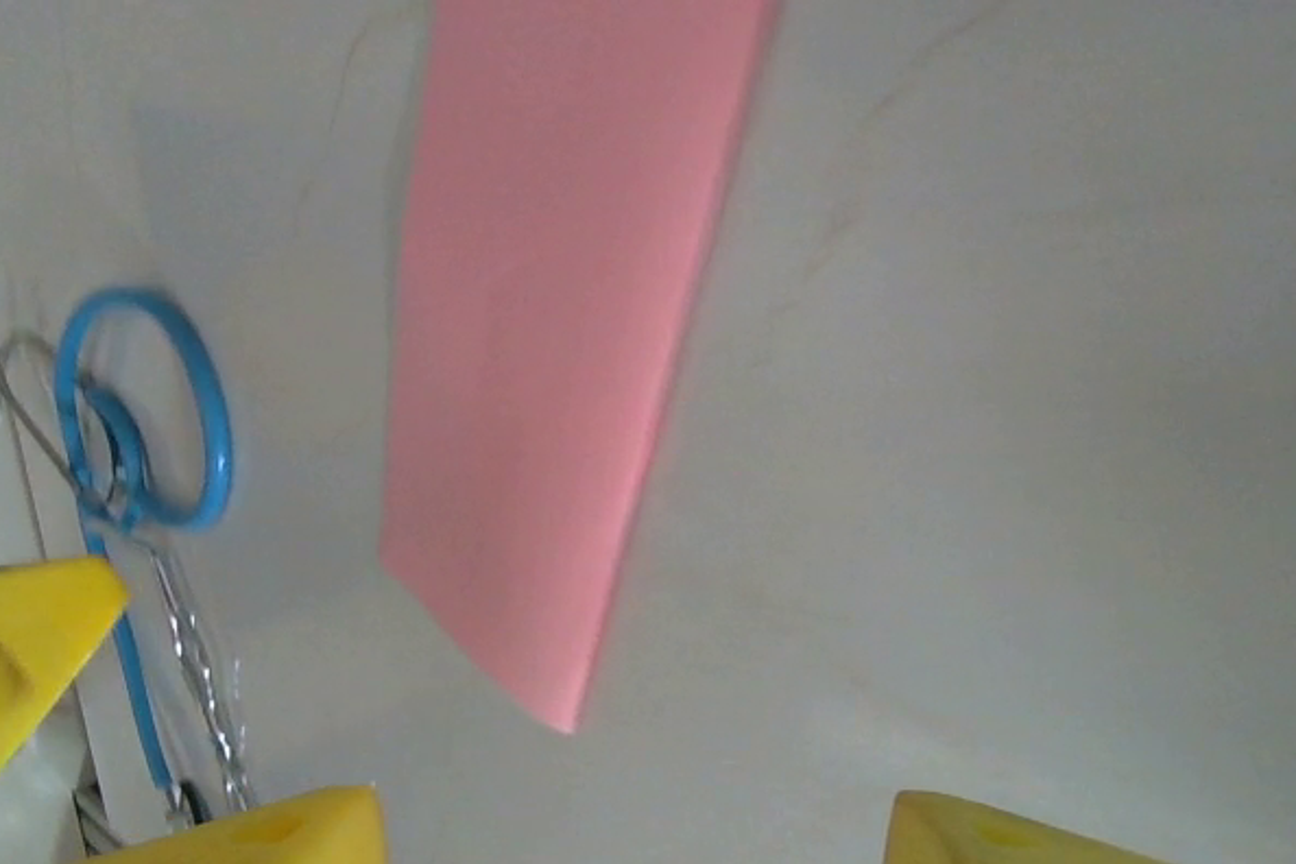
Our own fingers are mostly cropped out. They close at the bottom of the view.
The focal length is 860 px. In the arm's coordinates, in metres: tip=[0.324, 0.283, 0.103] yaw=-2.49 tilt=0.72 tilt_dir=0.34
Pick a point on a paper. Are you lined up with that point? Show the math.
Paper: pixel (566, 328)
Where the gripper would land, going straight down: (944, 610)
Error right in the picture ≈ -0.096 m
Error up in the picture ≈ 0.049 m
Picture right, in the arm's axes = (cos(yaw), sin(yaw)) = (cos(-2.49), sin(-2.49)) = (-0.795, -0.606)
Picture up, in the arm's axes = (-sin(yaw), cos(yaw)) = (0.606, -0.795)
Move = error right × picture right + error up × picture up = -0.096 × (-0.795, -0.606) + 0.049 × (0.606, -0.795) = (0.106, 0.019) m
Target = tip + move = (0.324, 0.283) + (0.106, 0.019) = (0.430, 0.302) m
Length of the move = √(0.106² + 0.019²) = 0.108 m
Lined up (within 0.02 m)? 0.108 ≥ 0.02, so no
